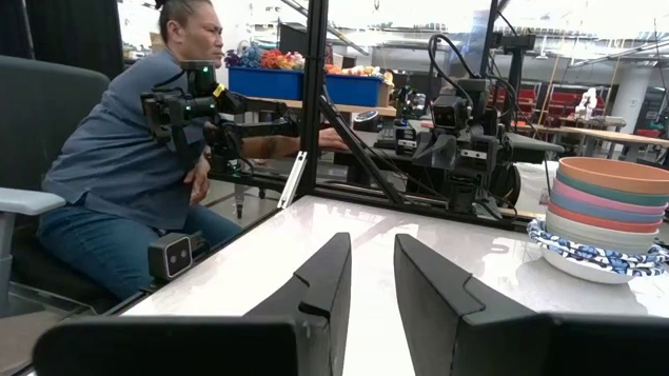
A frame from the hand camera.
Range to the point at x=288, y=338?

around 0.037 meters

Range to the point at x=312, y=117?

around 0.728 meters

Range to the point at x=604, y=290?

around 0.482 meters

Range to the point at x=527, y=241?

around 0.620 meters

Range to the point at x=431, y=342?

around 0.075 meters

